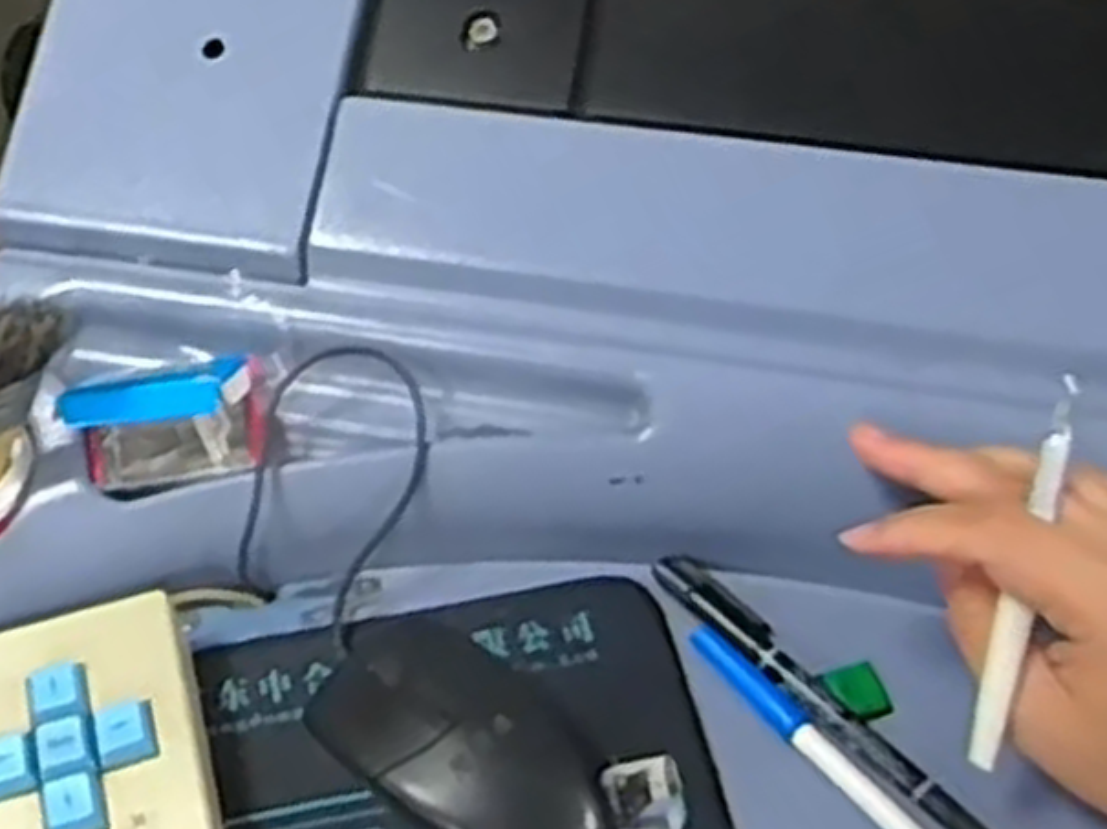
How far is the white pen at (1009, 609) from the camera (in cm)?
41.8
